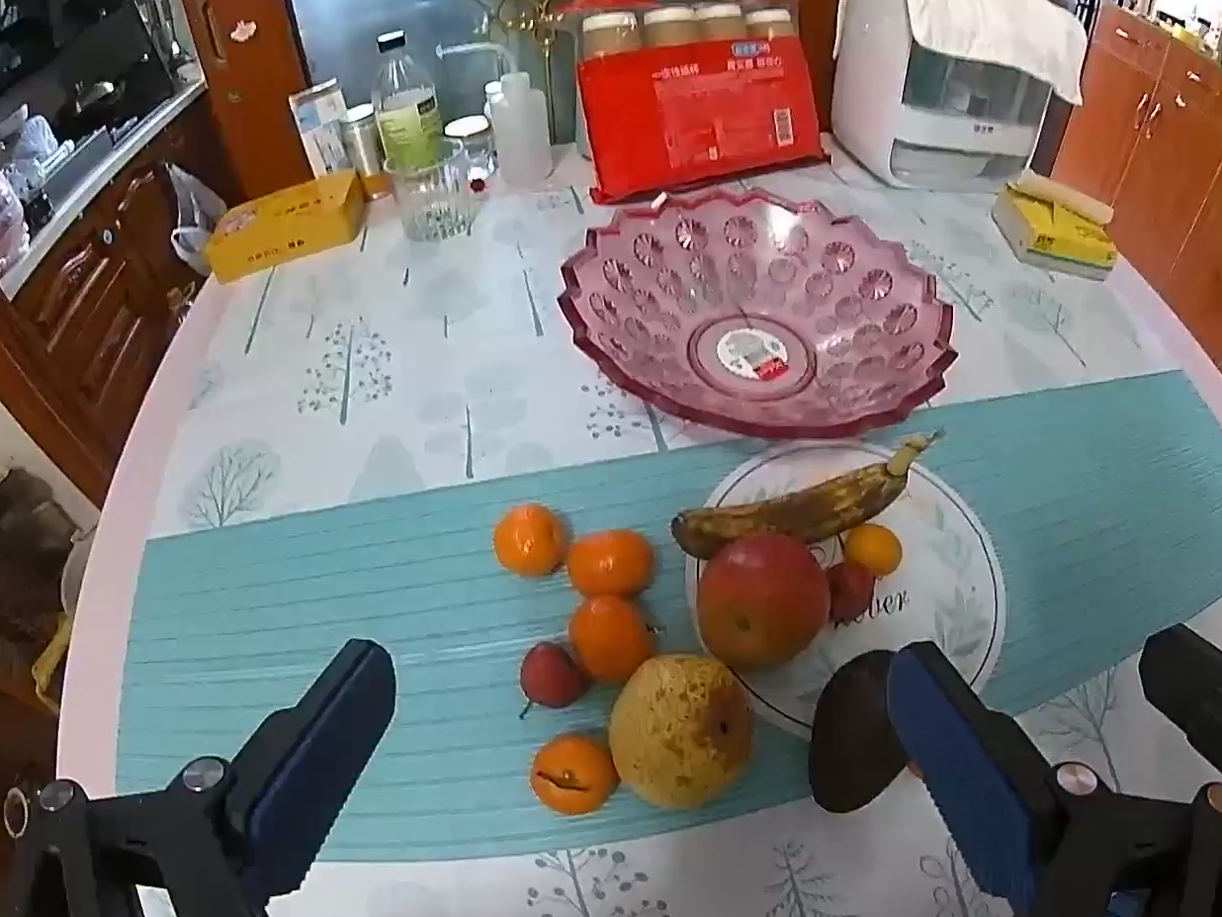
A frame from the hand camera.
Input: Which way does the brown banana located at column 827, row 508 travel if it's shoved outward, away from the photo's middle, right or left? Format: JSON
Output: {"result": "right"}
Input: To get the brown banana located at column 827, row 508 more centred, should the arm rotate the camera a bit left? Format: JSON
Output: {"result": "no"}
